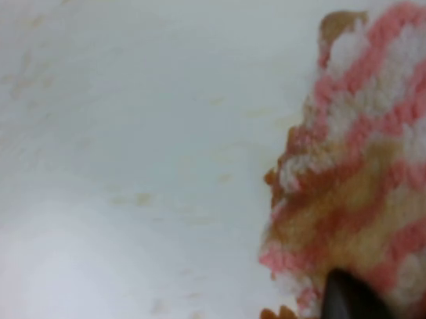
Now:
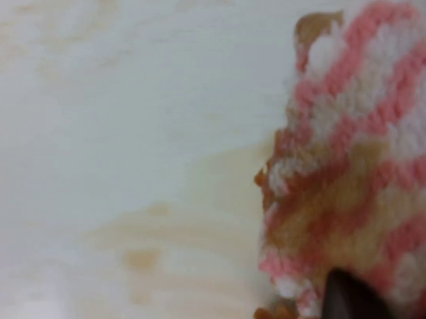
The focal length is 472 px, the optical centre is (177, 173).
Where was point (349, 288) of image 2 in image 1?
on the gripper
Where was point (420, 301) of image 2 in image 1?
on the gripper
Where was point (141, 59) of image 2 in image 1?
out of view
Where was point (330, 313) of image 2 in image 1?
on the gripper
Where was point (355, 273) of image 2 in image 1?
on the gripper
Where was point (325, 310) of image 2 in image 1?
on the gripper
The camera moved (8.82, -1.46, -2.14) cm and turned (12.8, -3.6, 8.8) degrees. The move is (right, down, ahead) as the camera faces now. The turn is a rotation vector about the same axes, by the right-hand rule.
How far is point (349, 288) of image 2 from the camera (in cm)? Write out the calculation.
Same point in image 1: it moves with the camera, so can't triangulate
Estimated depth: about 10.1 cm
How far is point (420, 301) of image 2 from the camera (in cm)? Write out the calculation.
Same point in image 1: it moves with the camera, so can't triangulate
Estimated depth: about 9.4 cm
